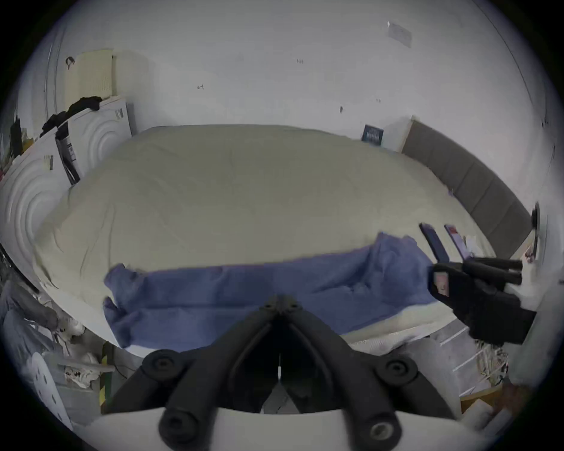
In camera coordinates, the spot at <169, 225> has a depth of 313 millimetres.
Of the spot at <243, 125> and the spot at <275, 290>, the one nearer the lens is the spot at <275, 290>.
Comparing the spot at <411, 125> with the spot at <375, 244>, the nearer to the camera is the spot at <375, 244>.
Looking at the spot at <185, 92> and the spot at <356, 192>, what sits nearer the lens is the spot at <356, 192>.
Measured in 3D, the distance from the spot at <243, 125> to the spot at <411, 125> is 1253 millimetres.
